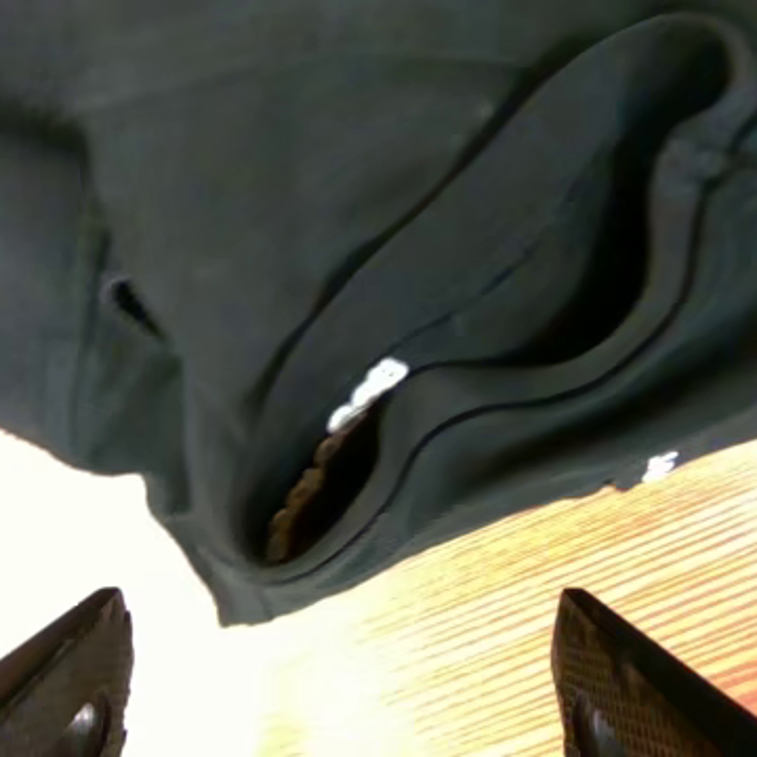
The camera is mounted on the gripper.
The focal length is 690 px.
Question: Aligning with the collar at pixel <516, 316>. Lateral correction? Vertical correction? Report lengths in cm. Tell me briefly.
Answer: It needs 4.2 cm to the right and 1.2 cm up.

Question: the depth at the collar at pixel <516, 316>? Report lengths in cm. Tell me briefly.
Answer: Roughly 16.8 cm.

